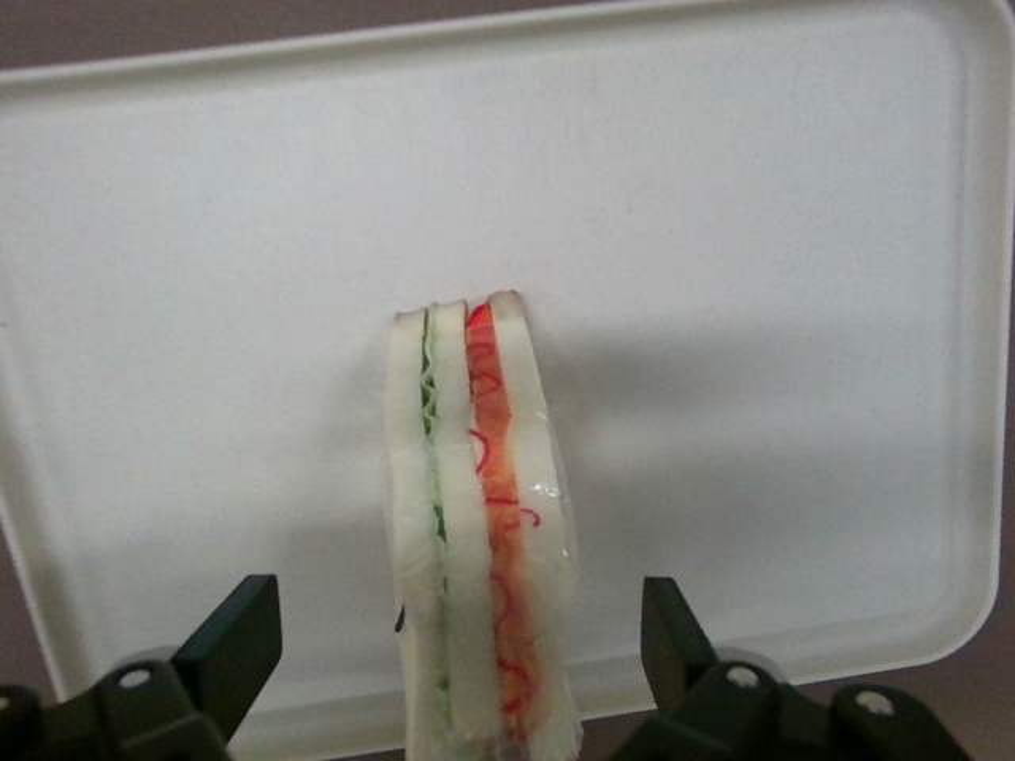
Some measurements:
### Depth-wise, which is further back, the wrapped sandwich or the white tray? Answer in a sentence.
Of the wrapped sandwich and the white tray, the one farther from the camera is the white tray.

